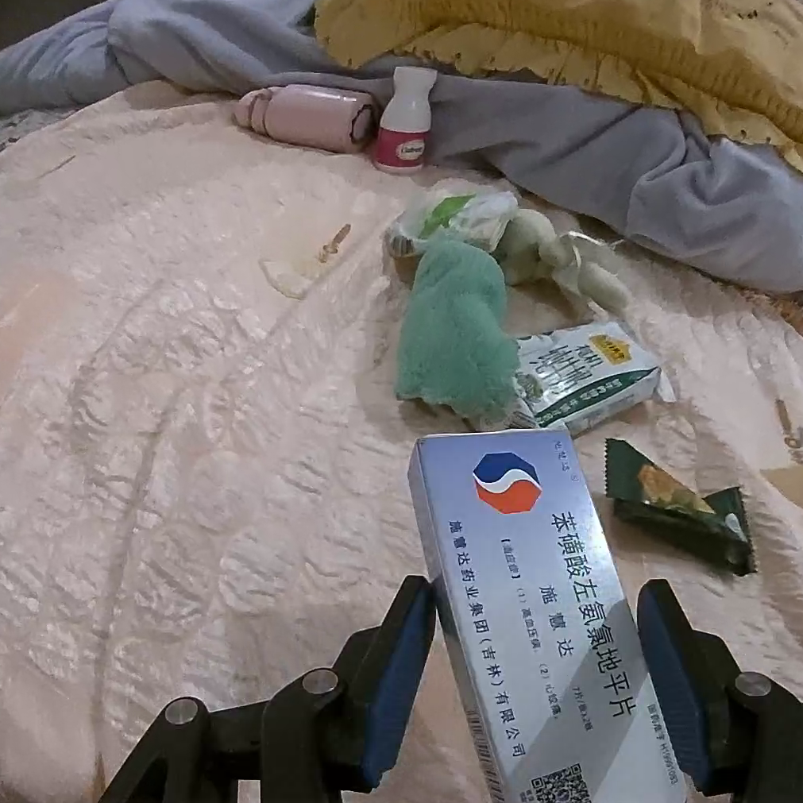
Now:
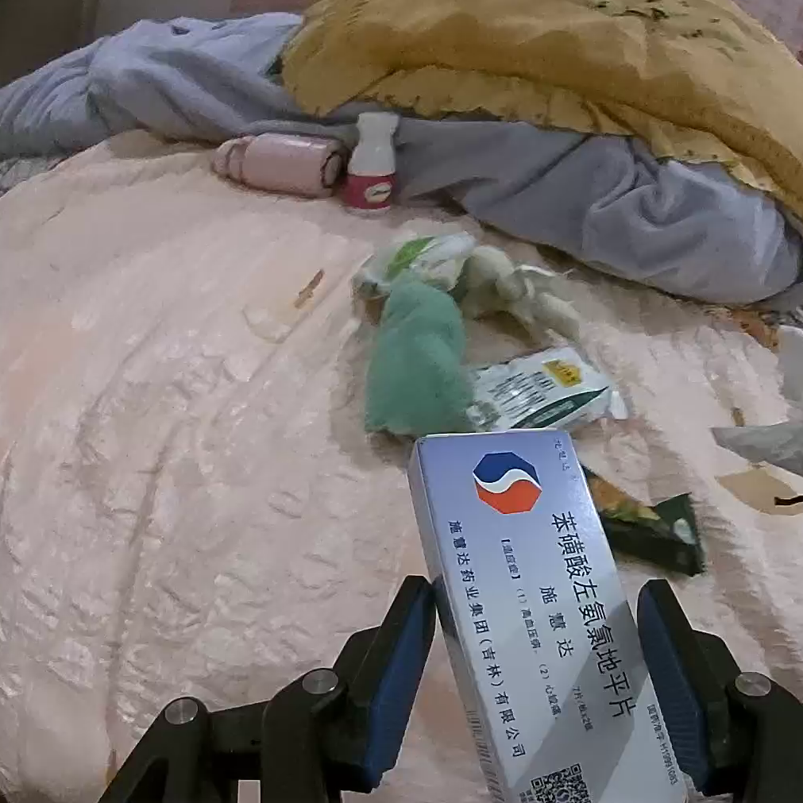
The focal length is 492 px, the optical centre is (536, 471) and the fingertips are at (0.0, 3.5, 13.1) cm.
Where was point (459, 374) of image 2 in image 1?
[502, 341]
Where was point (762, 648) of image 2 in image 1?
out of view
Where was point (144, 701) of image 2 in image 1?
[134, 705]
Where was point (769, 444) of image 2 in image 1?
out of view
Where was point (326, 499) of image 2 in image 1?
[350, 474]
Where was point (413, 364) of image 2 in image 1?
[451, 328]
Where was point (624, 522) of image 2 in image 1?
[679, 514]
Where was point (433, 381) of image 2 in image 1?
[473, 348]
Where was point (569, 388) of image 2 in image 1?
[617, 365]
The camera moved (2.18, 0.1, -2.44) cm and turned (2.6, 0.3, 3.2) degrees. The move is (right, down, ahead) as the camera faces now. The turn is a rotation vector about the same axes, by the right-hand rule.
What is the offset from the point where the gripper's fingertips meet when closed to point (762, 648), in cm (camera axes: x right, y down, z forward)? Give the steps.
Match in image 1: out of view, so can't triangulate
Depth ≈ 23.0 cm
Right of the camera ≈ 12.1 cm
Down from the camera ≈ 9.5 cm
Offset = (right, down, depth) - fingertips = (12.1, 9.5, 23.0) - (0.0, 3.5, 13.1) = (12.1, 6.0, 9.9) cm
Between the fingers? no
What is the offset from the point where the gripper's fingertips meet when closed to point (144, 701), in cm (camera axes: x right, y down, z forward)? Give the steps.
Match in image 1: (134, 705)
Lens distortion: noticeable, but triangulation still works here
Corrected for the turn = (134, 705) rotated by (-2.6, -0.3, -3.2) degrees = (135, 757)
Parallax in y = 757 - 701 = 56 px
Pixels from centre = 757 - 471 = 286 px
Depth = (focal length · move down - pixels from centre · move ahead) / parallax = (492 · 0.1 - 286 · (-2.44)) / 56 = (49.2 - (-697.84)) / 56 = 747.04 / 56 = 13.3 cm
Right of the camera ≈ -15.8 cm
Down from the camera ≈ 9.3 cm
Offset = (right, down, depth) - fingertips = (-15.8, 9.3, 13.3) - (0.0, 3.5, 13.1) = (-15.8, 5.8, 0.2) cm
Between the fingers? no
